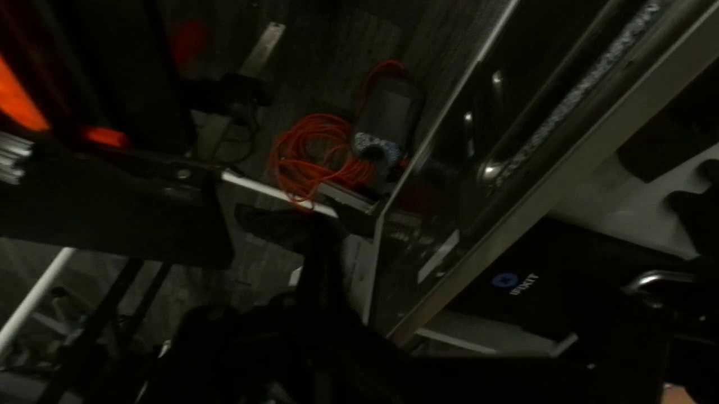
> Need depth of point [265, 170] from the camera. I need it in inches. Answer in a sentence.
The camera sees point [265, 170] at a depth of 58.2 inches.
> Tell me if the flat black IFIXIT box near [522, 264] is beyond 27 inches from the camera.
No
> Does point [442, 25] or point [455, 335] sit farther from the camera? Answer in a sentence.
In terms of distance to the camera, between point [442, 25] and point [455, 335] the larger belongs to point [442, 25].
> How far from the camera would you say point [439, 96] is? I need it in inches. Answer in a sentence.
Point [439, 96] lies at roughly 46.1 inches from the camera.
> How far off is point [332, 42] from whoever took this picture? I need it in inches. Answer in a sentence.
From where the picture was taken, point [332, 42] is about 43.0 inches away.
> Report the depth value at point [183, 151]. I need it in inches. Answer in a sentence.
Point [183, 151] is at a depth of 12.1 inches.
> the depth at point [646, 261]? I need it in inches. Answer in a sentence.
Point [646, 261] appears at a camera distance of 12.6 inches.
